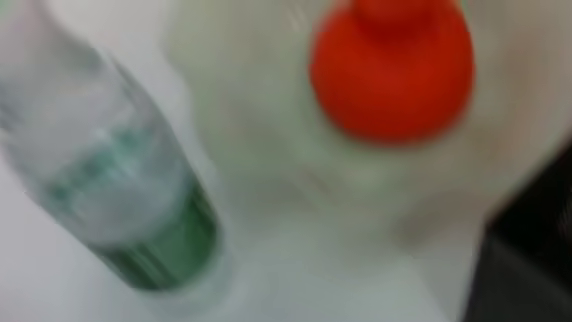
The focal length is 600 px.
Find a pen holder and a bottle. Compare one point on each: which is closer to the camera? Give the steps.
Pen holder: pixel (550, 290), depth ≈ 19.0 cm
Bottle: pixel (110, 191), depth ≈ 22.1 cm
Compare the depths: 19.0 < 22.1
Closer to the camera: pen holder
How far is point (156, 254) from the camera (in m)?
0.260
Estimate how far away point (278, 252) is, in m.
0.325
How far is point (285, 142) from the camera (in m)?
0.345
